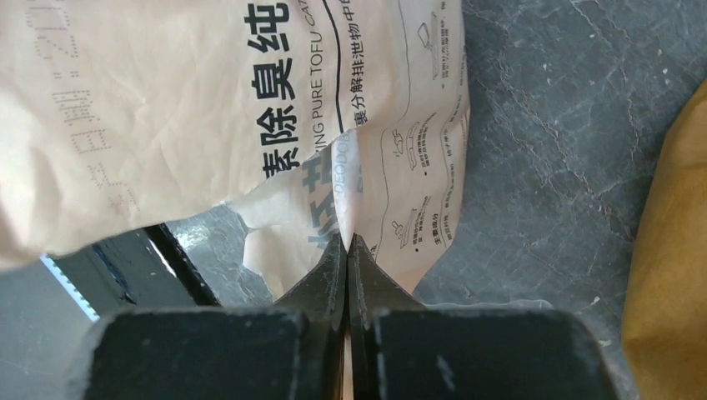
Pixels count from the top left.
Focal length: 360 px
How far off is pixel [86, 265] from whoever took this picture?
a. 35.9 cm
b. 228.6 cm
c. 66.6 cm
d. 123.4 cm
a
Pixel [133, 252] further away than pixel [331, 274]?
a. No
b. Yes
b
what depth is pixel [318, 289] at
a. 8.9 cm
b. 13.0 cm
a
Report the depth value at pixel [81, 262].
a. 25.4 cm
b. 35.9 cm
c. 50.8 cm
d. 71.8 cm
b
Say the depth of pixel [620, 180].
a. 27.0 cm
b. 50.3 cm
a
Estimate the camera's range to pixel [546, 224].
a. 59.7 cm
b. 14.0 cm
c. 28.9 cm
c
